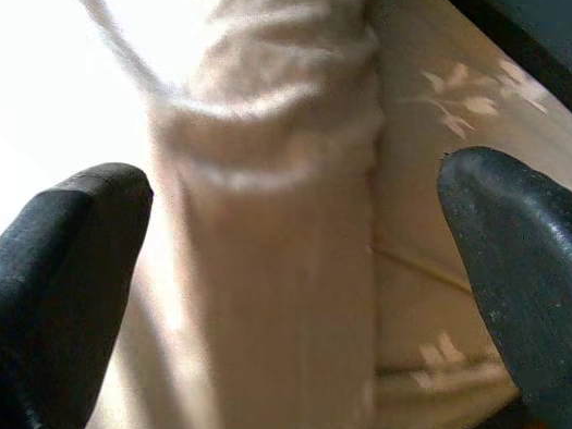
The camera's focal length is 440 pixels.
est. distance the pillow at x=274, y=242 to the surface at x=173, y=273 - 0.04 metres
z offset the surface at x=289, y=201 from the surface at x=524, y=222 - 0.09 metres
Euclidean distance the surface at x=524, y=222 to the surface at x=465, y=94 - 0.31 metres
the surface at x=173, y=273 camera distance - 0.12 metres
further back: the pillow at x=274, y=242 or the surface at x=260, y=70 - The surface at x=260, y=70
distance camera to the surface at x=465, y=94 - 0.34 metres
